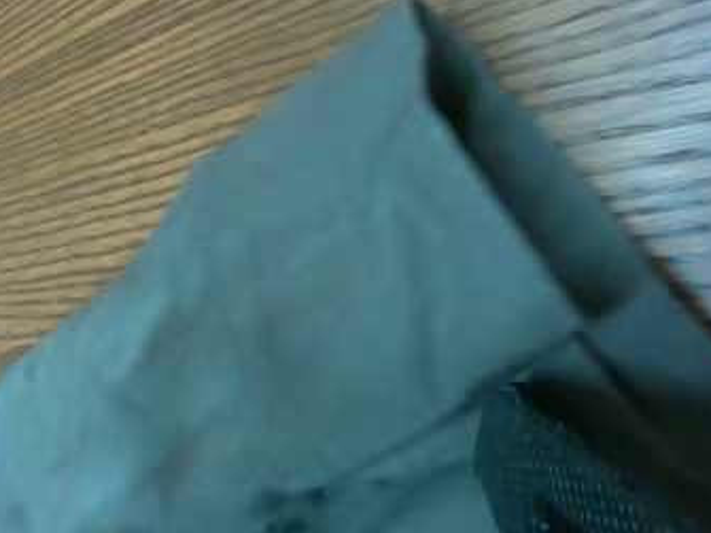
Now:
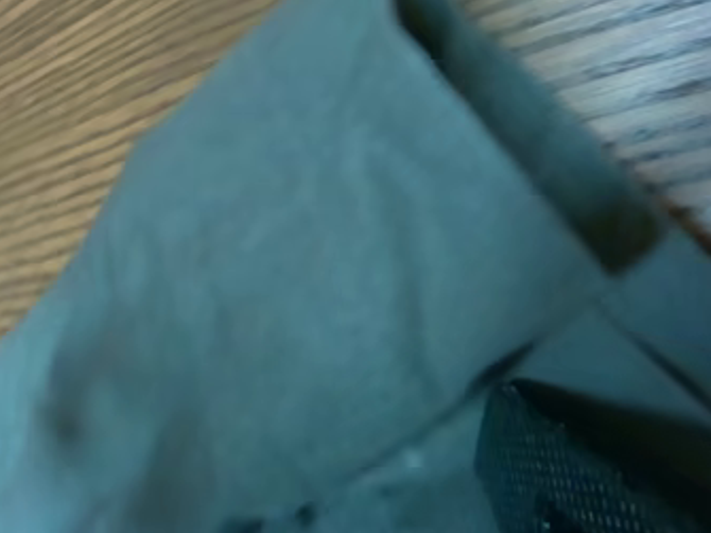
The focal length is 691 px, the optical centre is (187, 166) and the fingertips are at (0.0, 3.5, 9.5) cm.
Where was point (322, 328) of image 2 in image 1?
[348, 340]
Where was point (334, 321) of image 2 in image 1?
[358, 335]
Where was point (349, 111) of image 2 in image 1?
[381, 167]
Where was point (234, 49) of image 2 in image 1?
[286, 95]
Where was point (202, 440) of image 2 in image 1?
[244, 424]
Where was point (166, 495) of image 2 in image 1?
[210, 468]
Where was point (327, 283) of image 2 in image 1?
[355, 303]
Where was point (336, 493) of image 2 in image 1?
[346, 480]
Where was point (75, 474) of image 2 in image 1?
[131, 445]
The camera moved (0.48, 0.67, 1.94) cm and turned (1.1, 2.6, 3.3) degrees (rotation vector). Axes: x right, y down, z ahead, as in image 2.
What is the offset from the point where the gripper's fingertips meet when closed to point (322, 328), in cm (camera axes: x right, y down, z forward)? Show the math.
Same point in image 1: (348, 340)
Lens distortion: small, but the parallax is too slight for a reliable depth
Depth ~ 11.6 cm
Right of the camera = (x - centre x) * depth / focal length = (322 - 187) * 11.6 / 691 = 2.3 cm
Down from the camera = (y - centre y) * depth / focal length = (328 - 166) * 11.6 / 691 = 2.7 cm
Offset = (right, down, depth) - fingertips = (2.3, 2.7, 11.6) - (0.0, 3.5, 9.5) = (2.3, -0.8, 2.1) cm
Is that point where the fingertips would close? no
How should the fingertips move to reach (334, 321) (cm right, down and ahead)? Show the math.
Same point in image 1: (358, 335)
Lens distortion: small, but the parallax is too slight for a reliable depth
Depth ~ 11.4 cm
Right of the camera = (x - centre x) * depth / focal length = (334 - 187) * 11.4 / 691 = 2.4 cm
Down from the camera = (y - centre y) * depth / focal length = (321 - 166) * 11.4 / 691 = 2.6 cm
Offset = (right, down, depth) - fingertips = (2.4, 2.6, 11.4) - (0.0, 3.5, 9.5) = (2.4, -0.9, 1.9) cm
Is that point where the fingertips would close? no
